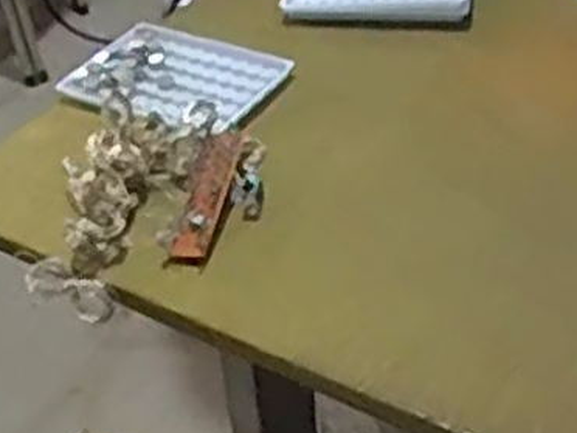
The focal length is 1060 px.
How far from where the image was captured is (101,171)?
1.947 ft

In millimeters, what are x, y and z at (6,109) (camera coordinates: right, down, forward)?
(-553, -209, 2102)

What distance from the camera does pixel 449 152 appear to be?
0.63 meters

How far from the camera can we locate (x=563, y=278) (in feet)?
1.76

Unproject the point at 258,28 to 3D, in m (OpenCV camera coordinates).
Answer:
(-0.022, -0.135, 0.778)

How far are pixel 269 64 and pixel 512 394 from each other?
1.036 feet

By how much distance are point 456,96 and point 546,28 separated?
97 millimetres

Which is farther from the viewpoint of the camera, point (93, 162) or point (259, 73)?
point (259, 73)

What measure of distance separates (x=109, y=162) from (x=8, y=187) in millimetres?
66

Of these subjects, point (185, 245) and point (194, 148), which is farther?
point (194, 148)

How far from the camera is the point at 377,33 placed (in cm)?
73.0

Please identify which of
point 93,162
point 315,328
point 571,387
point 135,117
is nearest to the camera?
point 571,387

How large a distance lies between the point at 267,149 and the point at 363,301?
0.14 m

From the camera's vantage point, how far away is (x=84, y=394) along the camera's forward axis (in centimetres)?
148.6

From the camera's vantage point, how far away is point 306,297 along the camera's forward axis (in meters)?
0.53

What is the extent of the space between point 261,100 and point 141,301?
18.2 cm

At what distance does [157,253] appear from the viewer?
1.840 feet

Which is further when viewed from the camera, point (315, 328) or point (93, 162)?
point (93, 162)

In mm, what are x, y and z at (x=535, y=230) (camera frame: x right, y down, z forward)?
(134, 8, 572)

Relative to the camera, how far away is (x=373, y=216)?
1.930ft

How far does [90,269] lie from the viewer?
56.6 cm

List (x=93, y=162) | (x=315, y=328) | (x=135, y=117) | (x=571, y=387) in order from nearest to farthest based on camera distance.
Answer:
(x=571, y=387), (x=315, y=328), (x=93, y=162), (x=135, y=117)

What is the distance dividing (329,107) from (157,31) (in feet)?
0.50
